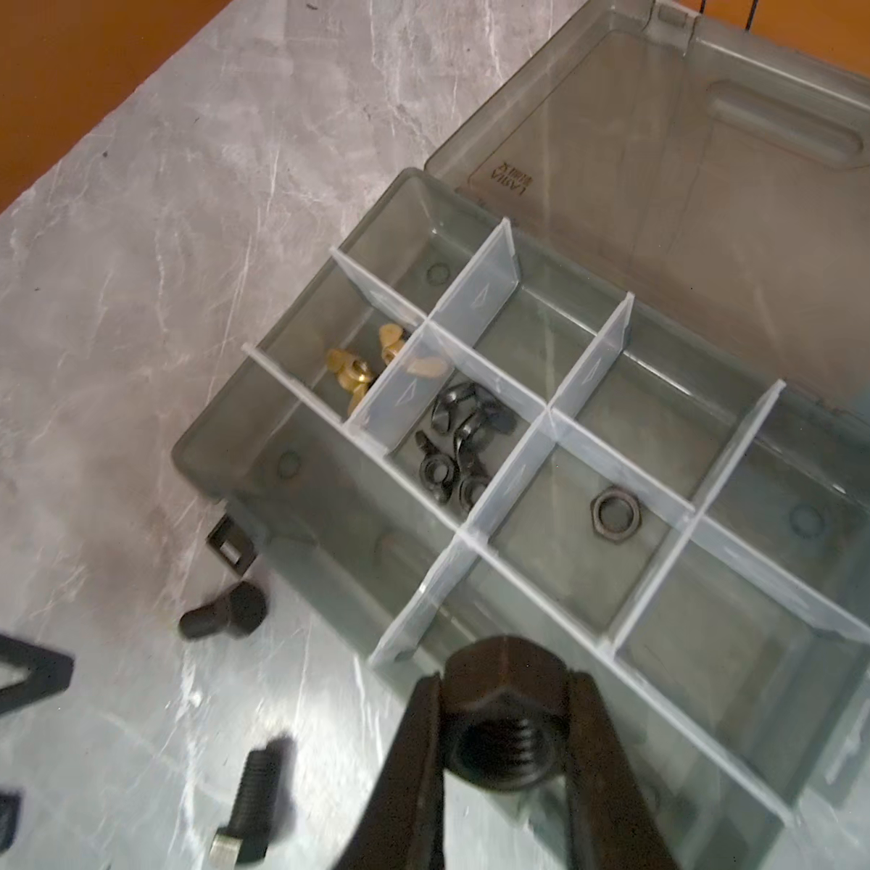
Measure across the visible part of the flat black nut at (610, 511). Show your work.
Physical span ~ 2.6 cm
Endpoints: (592, 502), (640, 526)
Apparent span = sqrt((640 - 592)**2 + (526 - 502)**2) = 54 px
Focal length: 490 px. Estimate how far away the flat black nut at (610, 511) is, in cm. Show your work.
Distance = focal length * physical span / apparent span = 490 * 2.6 / 54 = 23.6 cm
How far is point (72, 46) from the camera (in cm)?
38.5
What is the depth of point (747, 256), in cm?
27.9
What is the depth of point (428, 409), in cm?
28.1
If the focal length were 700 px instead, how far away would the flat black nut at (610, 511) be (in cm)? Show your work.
Distance = focal length * physical span / apparent span = 700 * 2.6 / 54 = 33.7 cm
